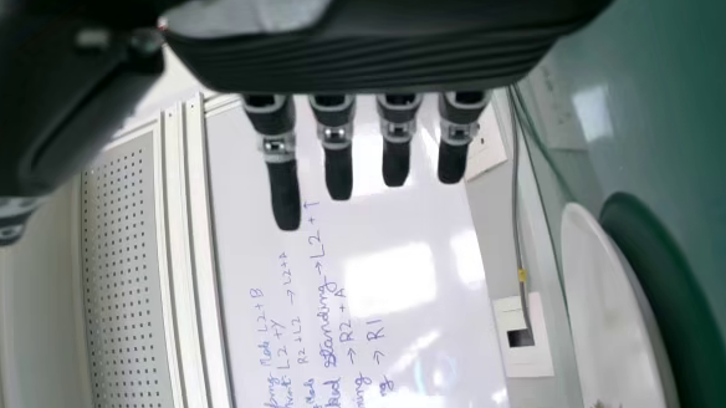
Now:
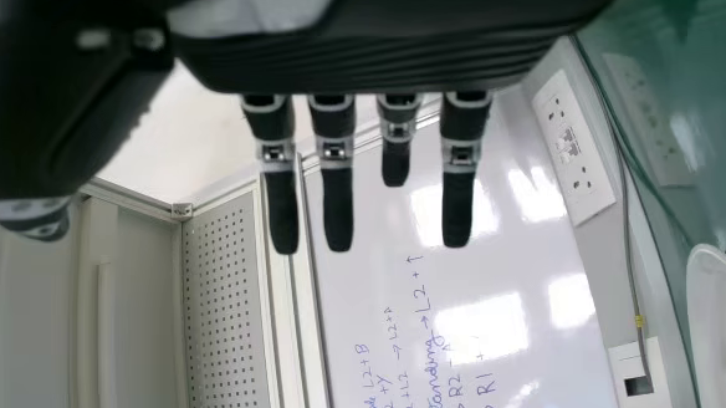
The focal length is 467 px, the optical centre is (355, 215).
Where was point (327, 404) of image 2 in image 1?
[222, 348]
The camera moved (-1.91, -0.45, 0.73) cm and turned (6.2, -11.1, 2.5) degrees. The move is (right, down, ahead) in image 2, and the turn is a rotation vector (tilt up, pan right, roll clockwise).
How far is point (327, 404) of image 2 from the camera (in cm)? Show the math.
Same point in image 1: (222, 348)
Lens distortion: too large to triangulate
Depth by eye ~ 80.5 cm
